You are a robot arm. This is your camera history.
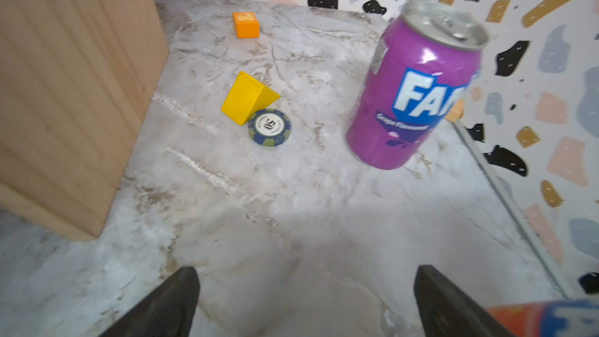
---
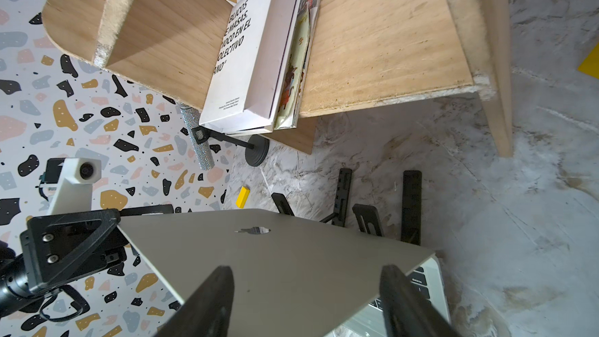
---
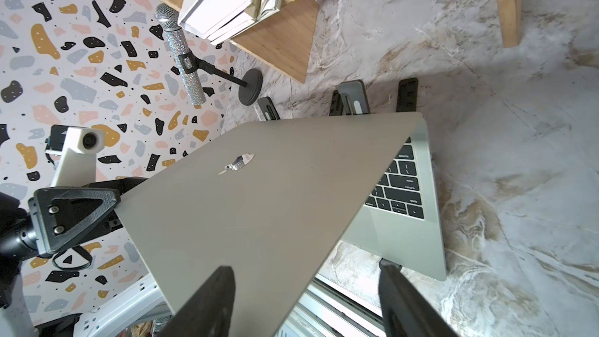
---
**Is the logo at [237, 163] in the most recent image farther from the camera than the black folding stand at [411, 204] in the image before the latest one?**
No.

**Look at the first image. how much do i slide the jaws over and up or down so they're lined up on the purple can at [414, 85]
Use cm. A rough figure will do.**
6 centimeters to the right, 6 centimeters up.

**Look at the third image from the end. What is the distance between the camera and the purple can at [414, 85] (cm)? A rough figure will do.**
Approx. 14 centimeters.

